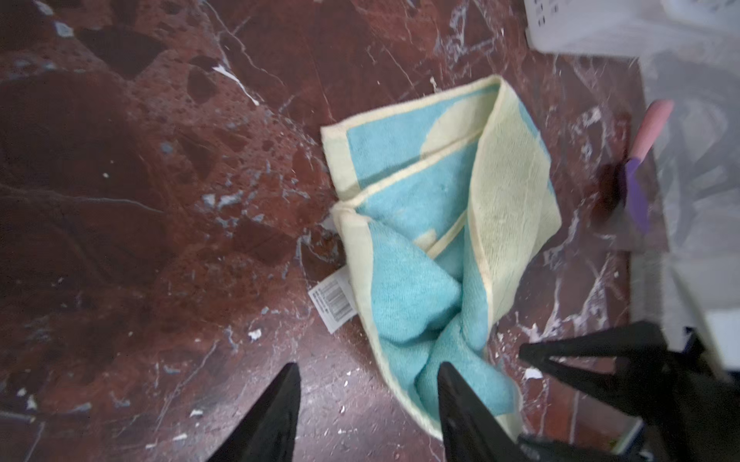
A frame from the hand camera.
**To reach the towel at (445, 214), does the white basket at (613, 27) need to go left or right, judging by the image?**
left

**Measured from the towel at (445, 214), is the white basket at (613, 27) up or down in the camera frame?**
up

